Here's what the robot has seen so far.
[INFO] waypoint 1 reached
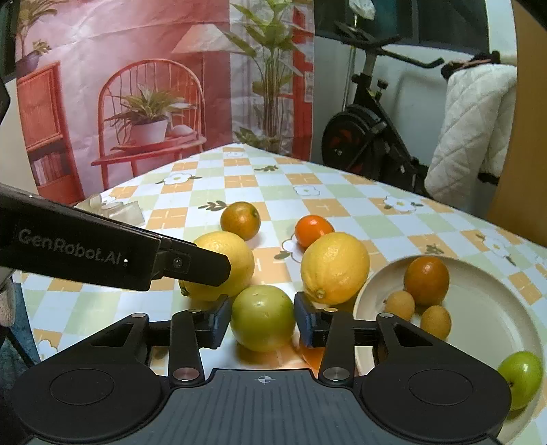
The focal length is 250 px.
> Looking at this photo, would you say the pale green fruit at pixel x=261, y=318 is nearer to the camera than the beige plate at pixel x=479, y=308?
Yes
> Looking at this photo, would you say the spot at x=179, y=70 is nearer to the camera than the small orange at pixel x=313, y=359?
No
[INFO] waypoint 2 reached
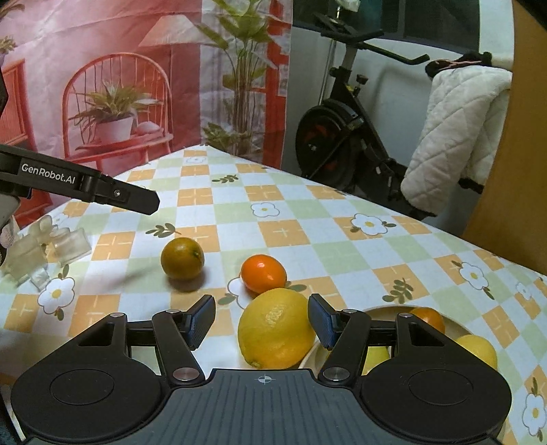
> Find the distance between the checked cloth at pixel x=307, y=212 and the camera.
It's about 37.3 cm away.
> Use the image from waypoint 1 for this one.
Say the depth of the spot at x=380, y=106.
Estimated at 100.4 cm.
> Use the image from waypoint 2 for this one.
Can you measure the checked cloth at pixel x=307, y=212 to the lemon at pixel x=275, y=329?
Approximately 23.9 cm.
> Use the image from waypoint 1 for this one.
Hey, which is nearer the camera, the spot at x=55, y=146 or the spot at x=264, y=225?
That would be the spot at x=264, y=225.
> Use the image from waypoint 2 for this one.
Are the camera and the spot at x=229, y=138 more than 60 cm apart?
Yes
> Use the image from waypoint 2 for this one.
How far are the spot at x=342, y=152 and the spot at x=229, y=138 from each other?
They're about 53.8 cm apart.
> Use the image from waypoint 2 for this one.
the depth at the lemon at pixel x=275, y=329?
Maybe 16.3 cm.
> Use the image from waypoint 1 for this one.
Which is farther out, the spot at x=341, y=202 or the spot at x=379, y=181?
I'd go with the spot at x=379, y=181.
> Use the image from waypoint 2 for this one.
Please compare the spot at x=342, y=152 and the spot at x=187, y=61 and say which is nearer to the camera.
Going with the spot at x=187, y=61.
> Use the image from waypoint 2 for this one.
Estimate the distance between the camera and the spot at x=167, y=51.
Close to 66.9 cm.
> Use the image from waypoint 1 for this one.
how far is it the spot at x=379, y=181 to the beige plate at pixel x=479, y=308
Around 112.8 cm, point to point.
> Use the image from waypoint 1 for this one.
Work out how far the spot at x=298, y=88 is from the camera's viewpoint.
The depth is 98.7 cm.
